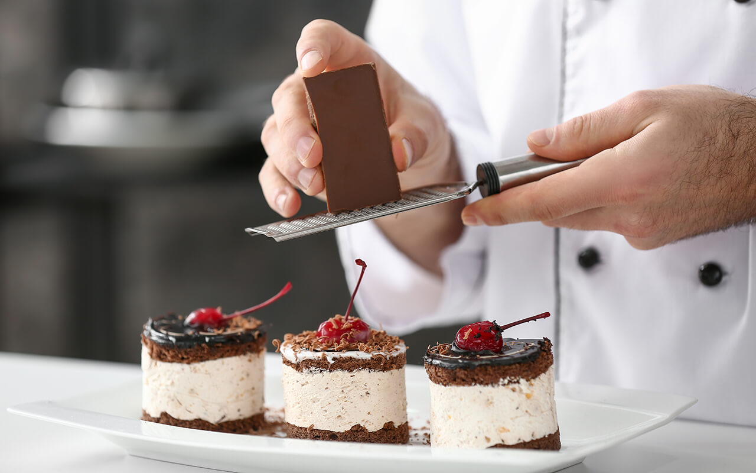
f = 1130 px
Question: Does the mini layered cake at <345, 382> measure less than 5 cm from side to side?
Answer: No.

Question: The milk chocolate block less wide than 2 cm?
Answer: No.

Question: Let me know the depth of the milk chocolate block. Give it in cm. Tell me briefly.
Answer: That's 56.2 cm.

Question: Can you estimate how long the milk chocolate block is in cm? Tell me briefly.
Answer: close to 6.8 cm

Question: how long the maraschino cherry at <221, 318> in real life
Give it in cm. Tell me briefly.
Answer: around 6.1 cm

